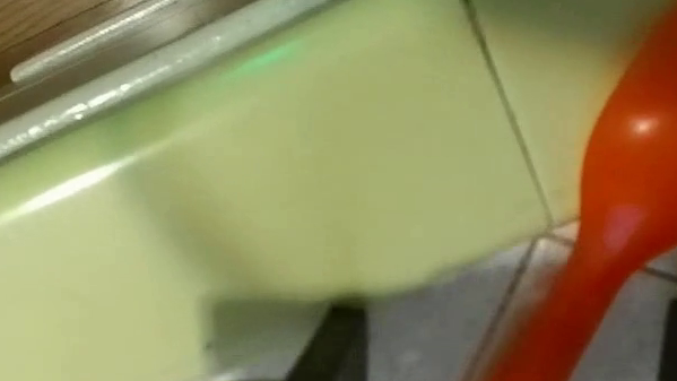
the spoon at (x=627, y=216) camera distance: 146 millimeters
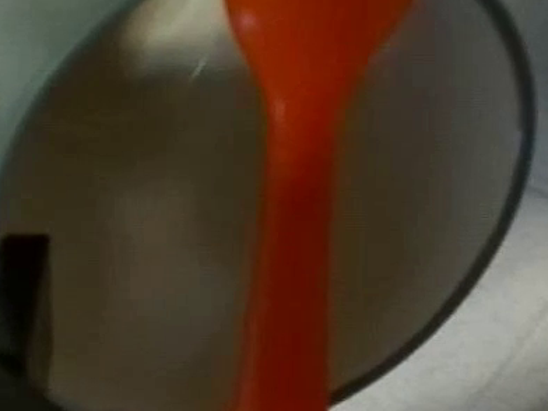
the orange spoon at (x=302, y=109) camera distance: 147 millimeters
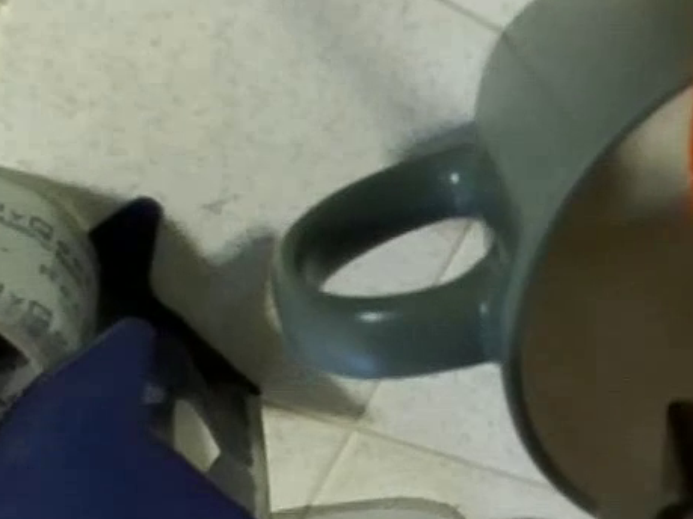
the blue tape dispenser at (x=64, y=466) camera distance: 216 millimeters
